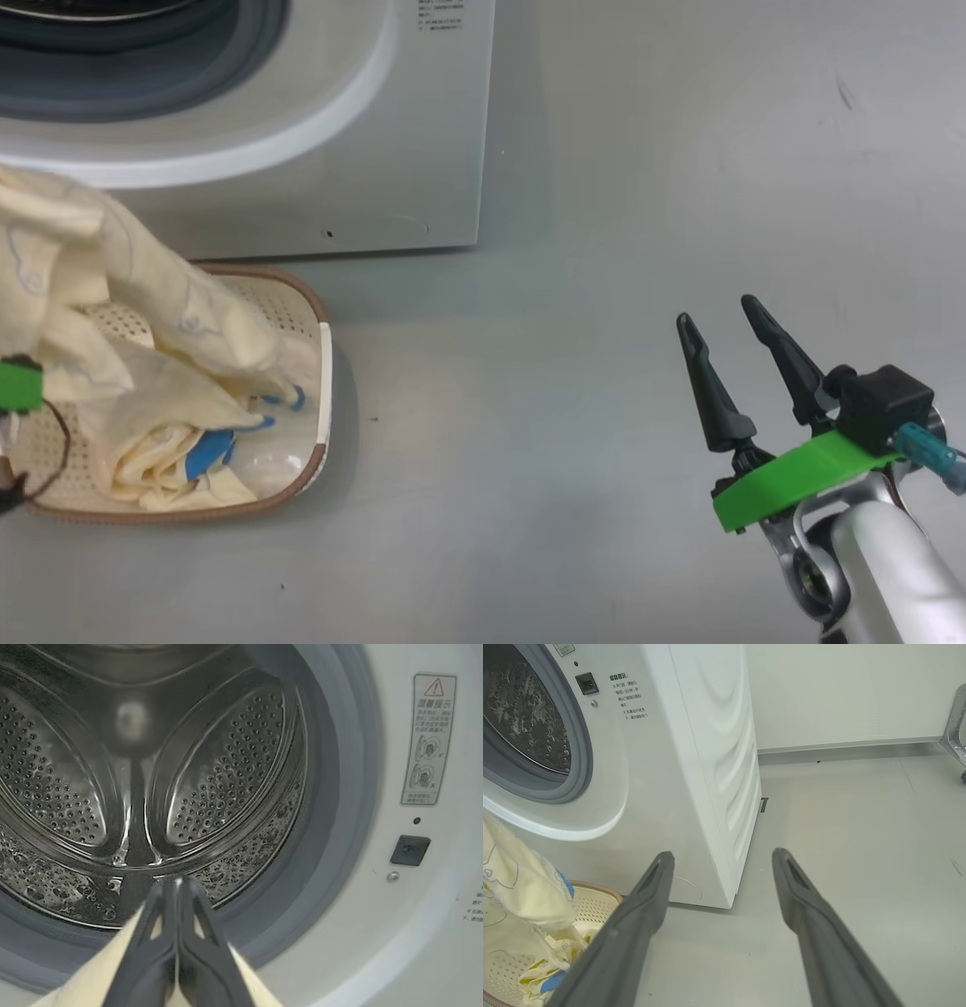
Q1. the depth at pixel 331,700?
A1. about 23.2 cm

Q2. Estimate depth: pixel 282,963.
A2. about 33.4 cm

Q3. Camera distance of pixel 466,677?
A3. about 24.6 cm

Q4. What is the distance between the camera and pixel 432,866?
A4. about 30.5 cm

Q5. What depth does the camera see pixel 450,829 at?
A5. about 29.2 cm

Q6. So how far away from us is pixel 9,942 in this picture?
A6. about 28.6 cm

